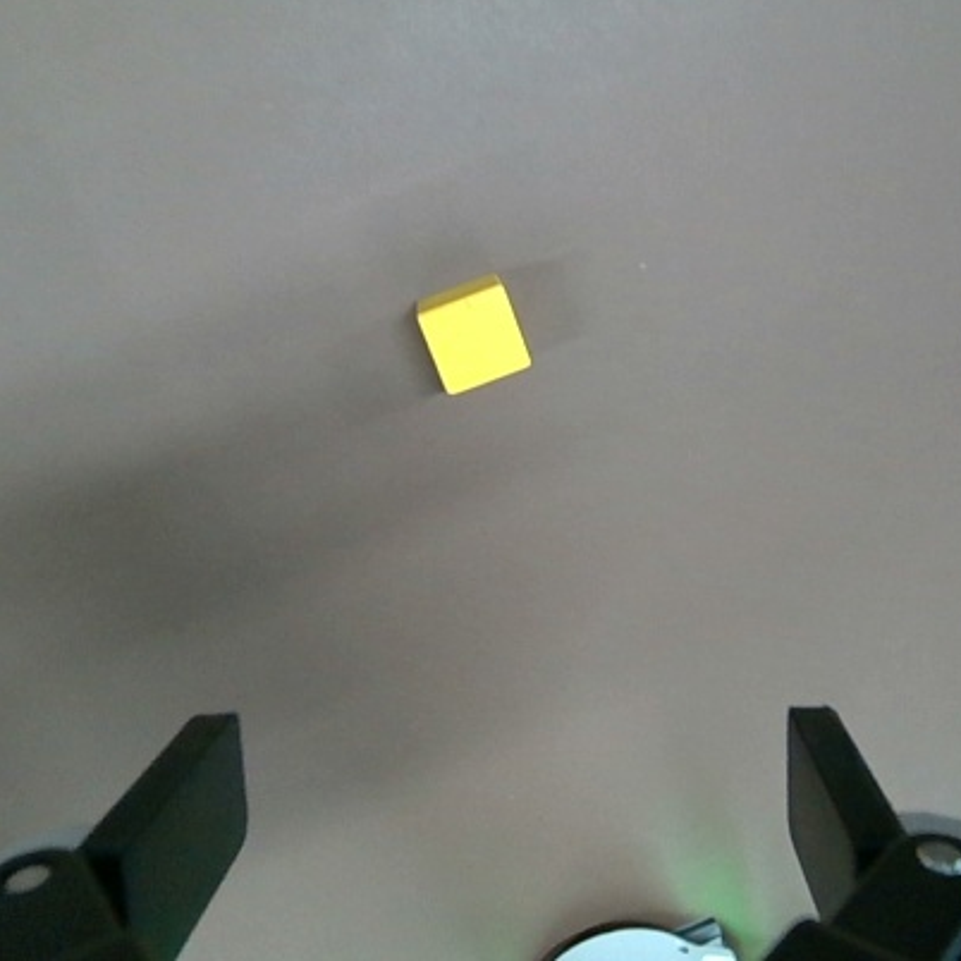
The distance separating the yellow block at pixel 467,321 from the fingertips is 36.3 cm.
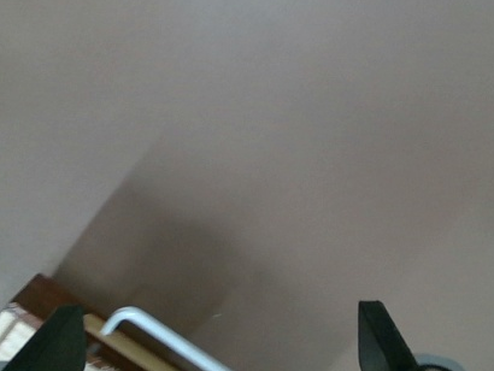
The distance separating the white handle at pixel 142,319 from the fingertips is 30.6 cm.
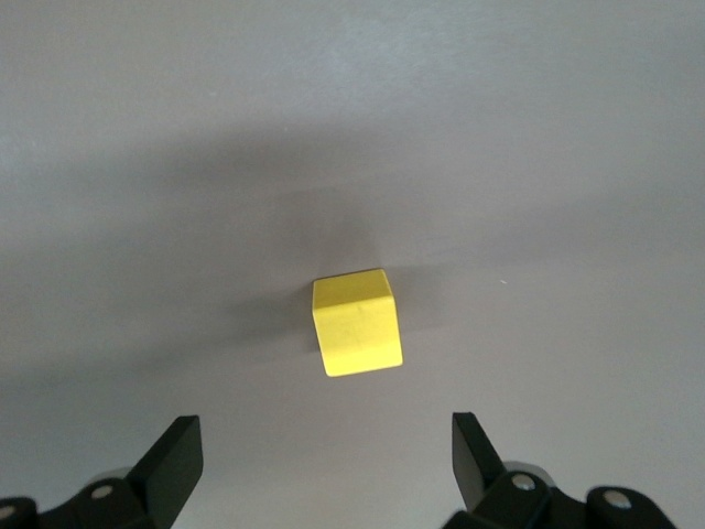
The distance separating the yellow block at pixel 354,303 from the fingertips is 10.1 cm.
